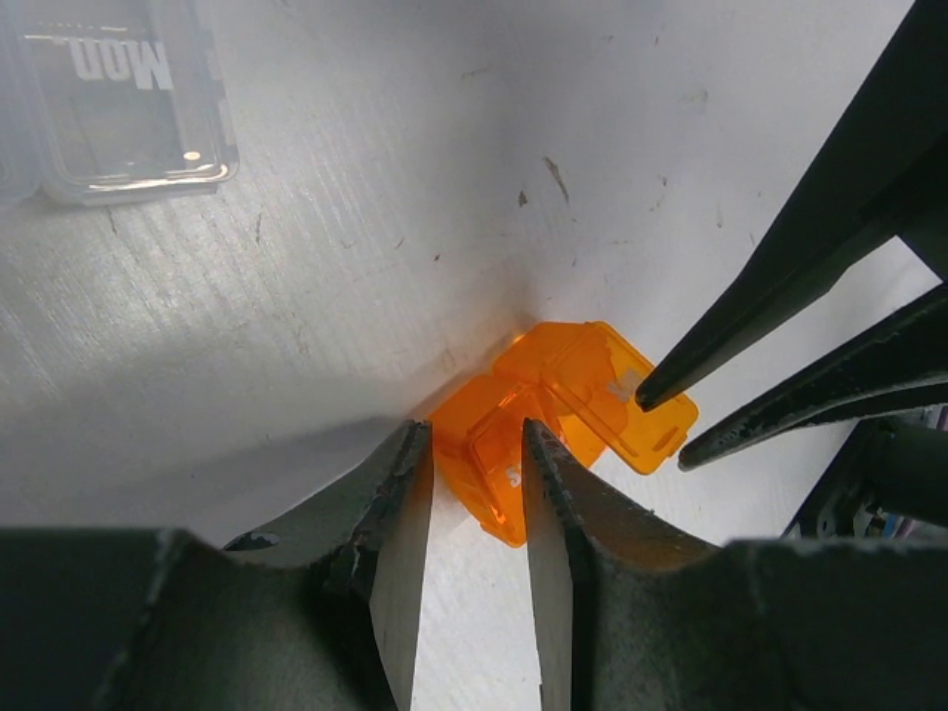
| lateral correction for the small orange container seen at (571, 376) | Right |
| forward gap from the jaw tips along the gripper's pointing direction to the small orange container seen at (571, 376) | 1.3 cm |
